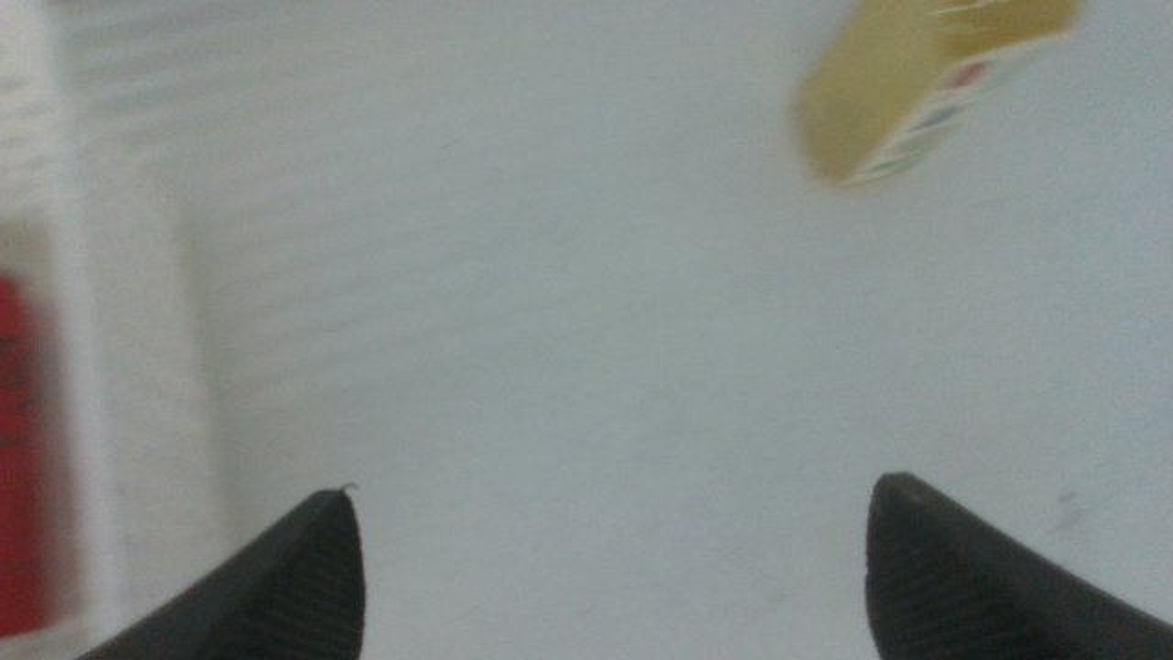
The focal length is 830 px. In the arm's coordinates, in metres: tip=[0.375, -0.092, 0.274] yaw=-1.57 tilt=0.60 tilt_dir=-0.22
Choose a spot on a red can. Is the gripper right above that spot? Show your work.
Red can: pixel (19, 440)
Going straight down, the gripper lands at: (521, 526)
Offset right in the picture ≈ -0.183 m
Offset up in the picture ≈ 0.036 m
Picture right, in the arm's axes = (cos(yaw), sin(yaw)) = (cos(-1.57), sin(-1.57)) = (0.001, -1.000)
Picture up, in the arm's axes = (-sin(yaw), cos(yaw)) = (1.000, 0.001)
Move = offset right × picture right + offset up × picture up = -0.183 × (0.001, -1.000) + 0.036 × (1.000, 0.001) = (0.036, 0.183) m
Goal = tip + move = (0.375, -0.092) + (0.036, 0.183) = (0.411, 0.091) m
Length of the move = √(0.036² + 0.183²) = 0.187 m
Lined up (within 0.02 m)? 0.187 ≥ 0.02, so no
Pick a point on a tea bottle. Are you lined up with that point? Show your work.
Tea bottle: pixel (917, 92)
Going straight down, the gripper lands at: (521, 526)
Offset right in the picture ≈ 0.154 m
Offset up in the picture ≈ 0.165 m
Picture right, in the arm's axes = (cos(yaw), sin(yaw)) = (cos(-1.57), sin(-1.57)) = (0.001, -1.000)
Picture up, in the arm's axes = (-sin(yaw), cos(yaw)) = (1.000, 0.001)
Move = offset right × picture right + offset up × picture up = 0.154 × (0.001, -1.000) + 0.165 × (1.000, 0.001) = (0.165, -0.154) m
Goal = tip + move = (0.375, -0.092) + (0.165, -0.154) = (0.540, -0.246) m
Length of the move = √(0.165² + (-0.154)²) = 0.226 m
Lined up (within 0.02 m)? 0.226 ≥ 0.02, so no
